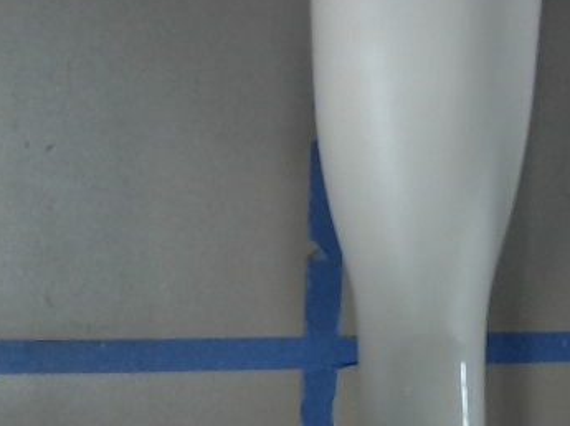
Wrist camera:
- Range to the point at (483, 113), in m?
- 0.121 meters
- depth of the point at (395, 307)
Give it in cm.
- 12.6 centimeters
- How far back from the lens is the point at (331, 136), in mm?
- 130 millimeters
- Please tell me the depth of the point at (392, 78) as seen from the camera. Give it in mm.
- 120 millimeters
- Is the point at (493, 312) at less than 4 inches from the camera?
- no
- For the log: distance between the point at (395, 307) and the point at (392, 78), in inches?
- 1.5 inches
